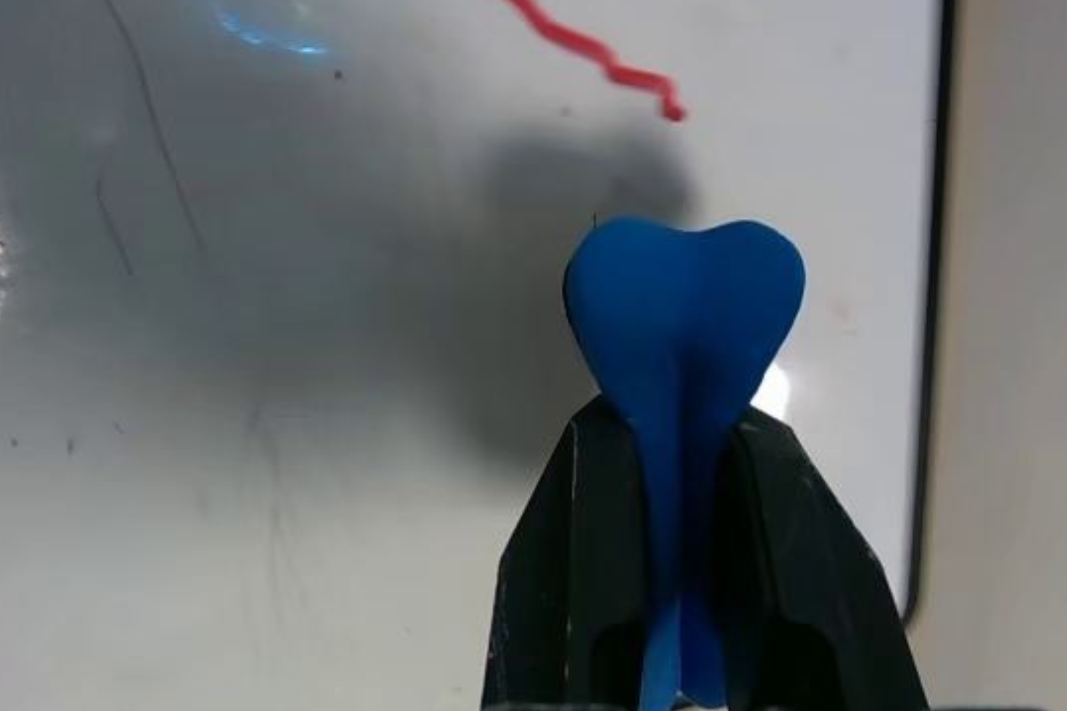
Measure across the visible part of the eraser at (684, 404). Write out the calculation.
Real size: about 6.5 cm
Edges: (684, 230), (684, 696)
Size in pixels = 696 - 230 = 466 px
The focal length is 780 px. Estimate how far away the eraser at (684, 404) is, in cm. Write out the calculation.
Distance = focal length * real size / size in pixels = 780 * 6.5 / 466 = 10.9 cm
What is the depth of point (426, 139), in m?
0.123
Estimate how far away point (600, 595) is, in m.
0.080
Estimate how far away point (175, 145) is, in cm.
11.5
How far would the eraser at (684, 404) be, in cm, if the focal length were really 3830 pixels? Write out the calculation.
Distance = focal length * real size / size in pixels = 3830 * 6.5 / 466 = 53.4 cm
